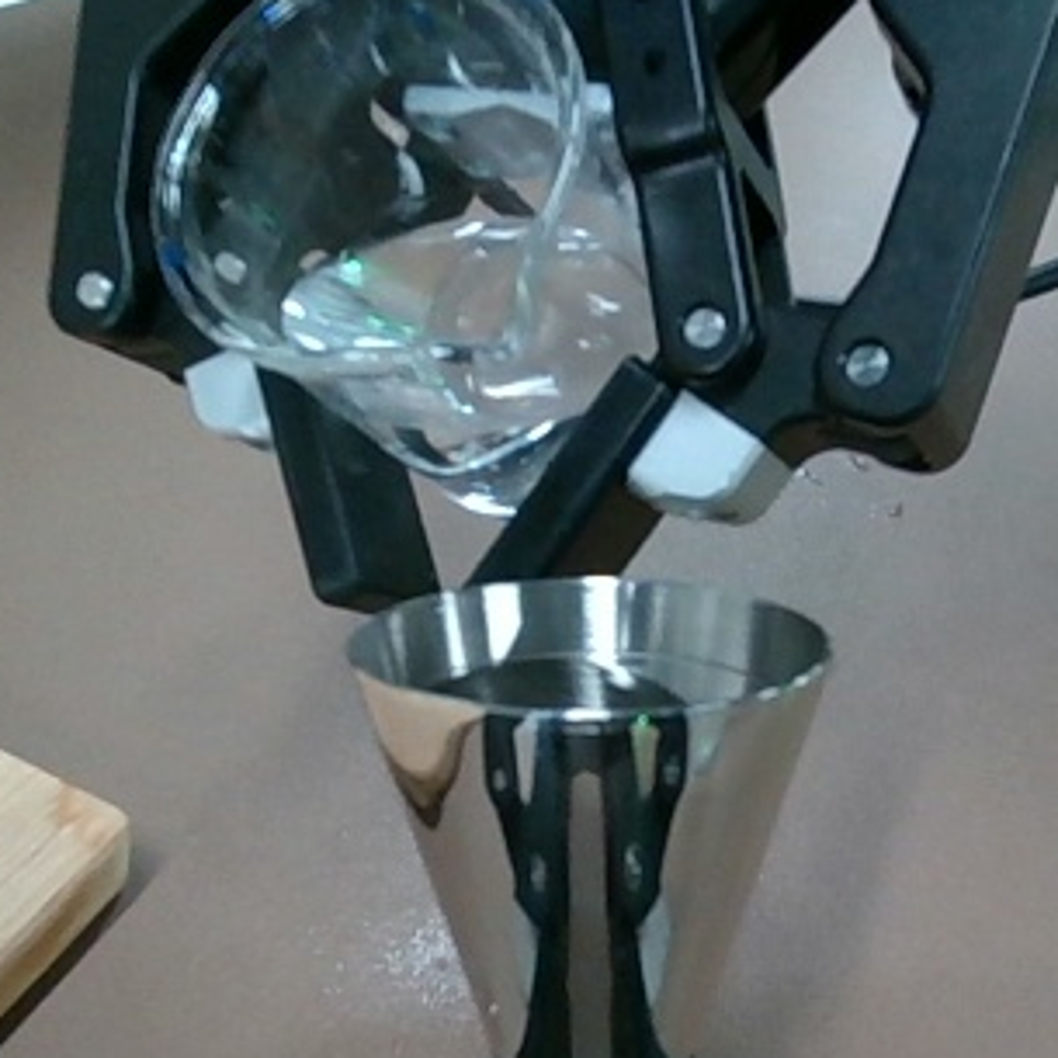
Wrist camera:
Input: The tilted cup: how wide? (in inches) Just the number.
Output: 2.6
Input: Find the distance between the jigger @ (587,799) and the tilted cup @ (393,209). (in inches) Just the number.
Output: 3.7
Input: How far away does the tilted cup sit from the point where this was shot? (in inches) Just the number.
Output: 6.8
